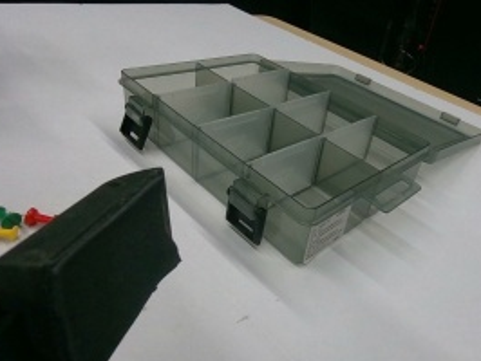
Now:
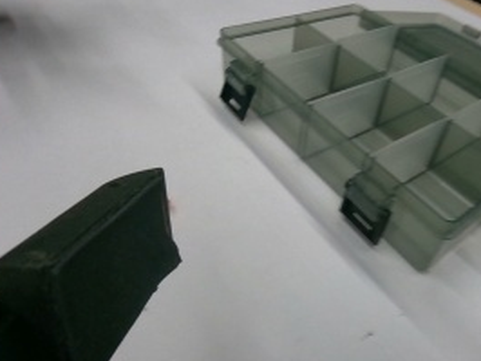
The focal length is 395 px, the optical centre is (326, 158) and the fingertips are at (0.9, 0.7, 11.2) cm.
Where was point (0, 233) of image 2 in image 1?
out of view
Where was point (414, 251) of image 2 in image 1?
[291, 247]
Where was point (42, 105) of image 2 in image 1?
out of view
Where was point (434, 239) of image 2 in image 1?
[304, 229]
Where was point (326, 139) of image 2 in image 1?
[213, 156]
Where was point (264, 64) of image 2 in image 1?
[161, 97]
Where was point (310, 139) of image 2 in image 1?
[201, 160]
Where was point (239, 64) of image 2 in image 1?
[137, 98]
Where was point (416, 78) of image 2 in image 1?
[302, 110]
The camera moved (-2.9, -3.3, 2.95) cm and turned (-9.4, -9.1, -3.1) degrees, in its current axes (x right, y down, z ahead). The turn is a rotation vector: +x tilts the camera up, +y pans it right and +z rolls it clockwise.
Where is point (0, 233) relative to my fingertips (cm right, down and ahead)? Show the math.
Match in image 1: out of view, so can't triangulate
Depth by eye ≈ 17.8 cm
Right of the camera ≈ -14.9 cm
Down from the camera ≈ 3.5 cm
From the fingertips = (right, down, depth) − fingertips = (-14.9, 3.5, 17.8) − (0.9, 0.7, 11.2) = (-15.8, 2.8, 6.6) cm
Between the fingers? no
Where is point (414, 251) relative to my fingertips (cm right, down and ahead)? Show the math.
Match in image 1: (291, 247)
Lens distortion: small
Without the rotation = (291, 247) rotated by (9.4, 9.1, 3.1) degrees = (351, 180)
Shift in y = 180 − 251 = -71 px
Pixels from centre = 180 − 158 = 22 px
Depth = (focal length × move down − pixels from centre × move ahead) / shift = (395 × (-3.3) − 22 × 2.95) / (-71) = (-1303.5 − 64.9) / (-71) = -1368.4 / (-71) = 19.3 cm
Right of the camera = (x − centre x) × depth / focal length = (414 − 326) × 19.3 / 395 = 4.3 cm
Down from the camera = (y − centre y) × depth / focal length = (251 − 158) × 19.3 / 395 = 4.5 cm
From the fingertips = (right, down, depth) − fingertips = (4.3, 4.5, 19.3) − (0.9, 0.7, 11.2) = (3.4, 3.8, 8.1) cm
Between the fingers? no
